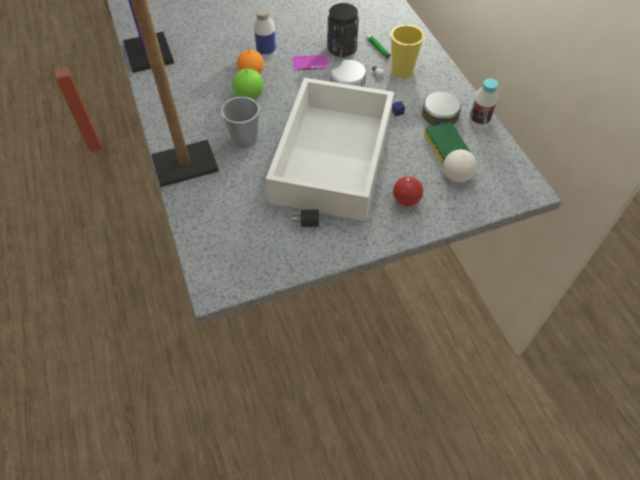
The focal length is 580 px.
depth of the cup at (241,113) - 1.2 meters
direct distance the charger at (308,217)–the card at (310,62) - 0.5 meters
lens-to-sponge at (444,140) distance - 1.2 meters
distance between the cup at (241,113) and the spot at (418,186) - 0.4 meters
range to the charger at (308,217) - 1.1 meters
